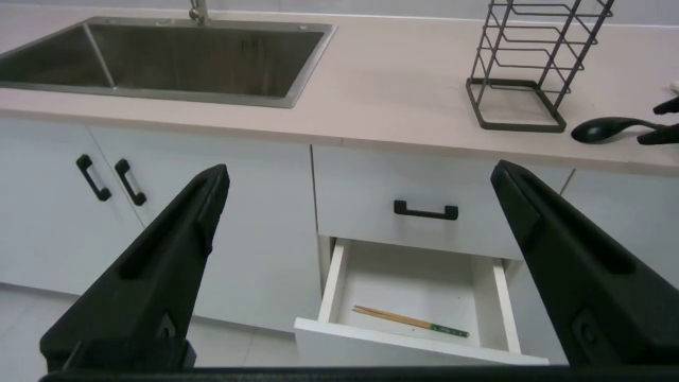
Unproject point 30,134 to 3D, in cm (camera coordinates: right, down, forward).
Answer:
(-54.2, -10.9, 61.3)

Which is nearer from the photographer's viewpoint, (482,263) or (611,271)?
(611,271)

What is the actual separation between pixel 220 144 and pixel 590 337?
1.764 ft

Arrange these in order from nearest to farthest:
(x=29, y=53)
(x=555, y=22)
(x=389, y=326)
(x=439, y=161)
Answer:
(x=439, y=161) < (x=389, y=326) < (x=29, y=53) < (x=555, y=22)

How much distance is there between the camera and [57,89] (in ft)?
2.02

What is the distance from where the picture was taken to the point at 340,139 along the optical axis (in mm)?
486

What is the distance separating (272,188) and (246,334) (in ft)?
2.03

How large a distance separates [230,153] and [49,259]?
0.73m

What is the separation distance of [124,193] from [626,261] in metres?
0.76

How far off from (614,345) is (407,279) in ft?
2.41

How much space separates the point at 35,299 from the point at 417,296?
1.23m

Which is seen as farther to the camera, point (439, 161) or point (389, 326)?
point (389, 326)

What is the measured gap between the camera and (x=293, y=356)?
0.98 m

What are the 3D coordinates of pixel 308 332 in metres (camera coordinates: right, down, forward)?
(-0.047, 0.210, 0.537)

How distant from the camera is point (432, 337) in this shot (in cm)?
69.2

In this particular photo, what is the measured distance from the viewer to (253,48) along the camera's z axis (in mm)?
878

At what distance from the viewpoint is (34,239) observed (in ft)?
2.81

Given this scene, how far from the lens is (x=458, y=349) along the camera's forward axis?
0.51m

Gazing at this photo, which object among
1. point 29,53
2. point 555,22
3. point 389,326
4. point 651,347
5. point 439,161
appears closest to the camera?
point 651,347

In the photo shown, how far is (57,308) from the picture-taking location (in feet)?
3.68

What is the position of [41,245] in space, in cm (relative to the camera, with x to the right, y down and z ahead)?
(-74.6, 12.4, 87.6)

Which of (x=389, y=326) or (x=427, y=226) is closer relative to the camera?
(x=427, y=226)

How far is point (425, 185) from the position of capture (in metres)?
0.54
